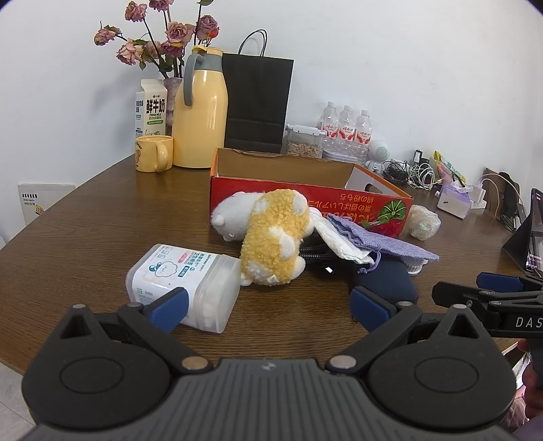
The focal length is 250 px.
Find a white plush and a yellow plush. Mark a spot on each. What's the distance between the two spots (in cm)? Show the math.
White plush: at (230, 215), depth ≈ 28.4 cm
Yellow plush: at (280, 219), depth ≈ 24.1 cm
Gap in the image plane ≈ 5.4 cm
Depth gap = 28.4 - 24.1 = 4.3 cm
Straight-line distance = √(gap in the image plane² + depth gap²) = √(5.4² + 4.3²) = 6.9 cm
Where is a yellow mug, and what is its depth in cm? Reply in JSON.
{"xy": [153, 149], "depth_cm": 51.4}
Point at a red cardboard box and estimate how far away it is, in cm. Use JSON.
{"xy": [340, 178], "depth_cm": 58.8}
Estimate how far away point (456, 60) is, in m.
0.694
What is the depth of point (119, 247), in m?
0.273
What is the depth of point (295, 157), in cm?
55.1
